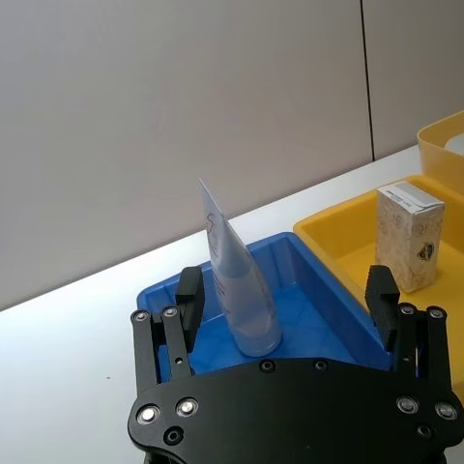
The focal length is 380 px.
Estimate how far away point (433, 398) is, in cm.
11.0
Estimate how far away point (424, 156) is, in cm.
44.0
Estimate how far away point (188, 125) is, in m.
0.48
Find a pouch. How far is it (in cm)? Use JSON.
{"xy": [239, 296], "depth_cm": 28.0}
